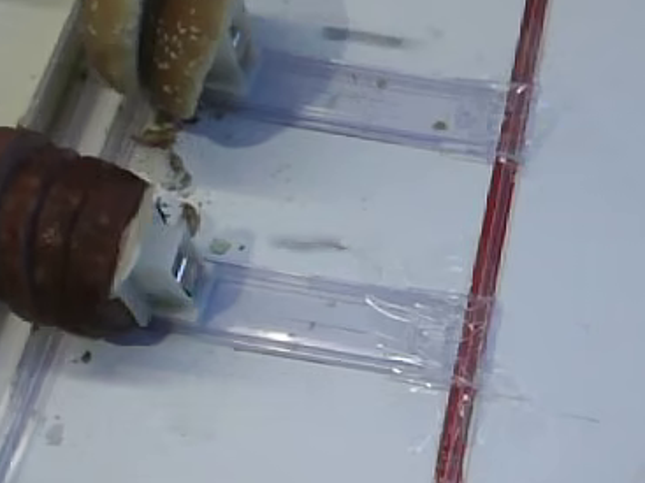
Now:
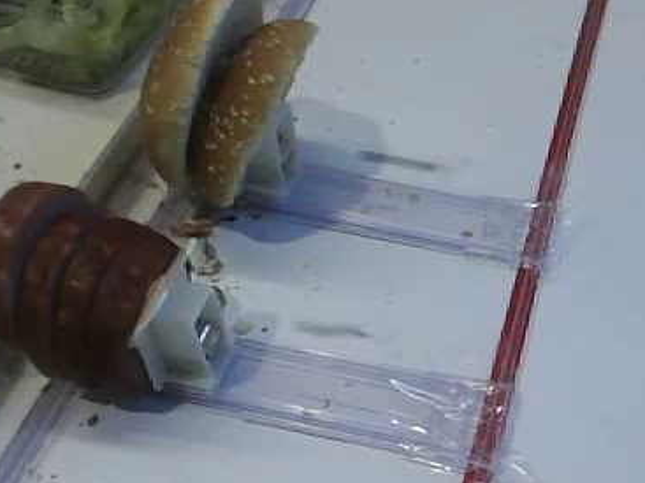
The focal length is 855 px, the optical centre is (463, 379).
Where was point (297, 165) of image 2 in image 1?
[256, 54]
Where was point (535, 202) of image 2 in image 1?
[510, 83]
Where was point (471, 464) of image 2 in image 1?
[455, 384]
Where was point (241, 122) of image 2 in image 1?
[190, 39]
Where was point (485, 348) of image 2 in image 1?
[464, 256]
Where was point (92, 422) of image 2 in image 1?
[85, 358]
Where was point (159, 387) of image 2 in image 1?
[144, 323]
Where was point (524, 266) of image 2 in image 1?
[501, 160]
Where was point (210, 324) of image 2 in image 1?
[186, 257]
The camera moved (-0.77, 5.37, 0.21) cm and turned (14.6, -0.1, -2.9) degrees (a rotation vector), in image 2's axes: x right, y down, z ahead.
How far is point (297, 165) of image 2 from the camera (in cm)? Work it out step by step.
In image 1: (256, 54)
Lens distortion: small
Corrected for the turn = (256, 54) rotated by (-14.6, 0.1, 2.9) degrees = (281, 277)
Parallax in y = 277 - 165 = 112 px
Pixels from centre = 277 - 379 = -102 px
Depth = (focal length * move down - pixels from centre * move ahead) / parallax = (855 * 5.37 - (-102) * 0.21) / 112 = (4591.35 - (-21.42)) / 112 = 4612.77 / 112 = 41.2 cm
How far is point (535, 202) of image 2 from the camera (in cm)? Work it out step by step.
In image 1: (510, 83)
Lens distortion: small
Corrected for the turn = (510, 83) rotated by (-14.6, 0.1, 2.9) degrees = (518, 314)
Parallax in y = 314 - 202 = 112 px
Pixels from centre = 314 - 379 = -65 px
Depth = (focal length * move down - pixels from centre * move ahead) / parallax = (855 * 5.37 - (-65) * 0.21) / 112 = (4591.35 - (-13.65)) / 112 = 4605 / 112 = 41.1 cm
